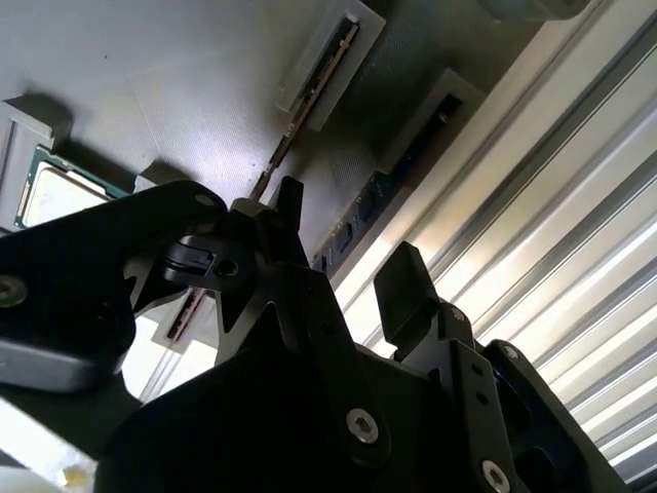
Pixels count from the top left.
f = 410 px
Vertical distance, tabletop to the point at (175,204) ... 2.2 inches
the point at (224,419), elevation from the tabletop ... 4.2 inches
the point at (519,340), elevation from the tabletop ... 0.0 inches
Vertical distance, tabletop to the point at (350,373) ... 3.8 inches
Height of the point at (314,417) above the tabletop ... 4.1 inches
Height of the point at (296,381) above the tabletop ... 3.8 inches
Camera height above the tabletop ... 5.8 inches
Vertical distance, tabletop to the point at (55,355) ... 4.0 inches
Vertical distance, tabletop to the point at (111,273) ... 3.3 inches
